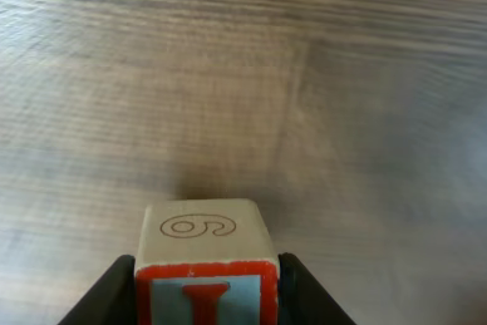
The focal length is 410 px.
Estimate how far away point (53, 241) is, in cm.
12.9
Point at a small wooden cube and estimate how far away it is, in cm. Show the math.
Position in the image: (208, 262)
Edge pixels: (136, 278), (278, 278)
Size in pixels = 278 - 136 = 142 px
True size: about 2.8 cm
Depth = focal length * true size / size in pixels = 410 * 2.8 / 142 = 8.1 cm
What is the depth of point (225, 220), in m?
0.102
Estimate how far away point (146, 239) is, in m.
0.092
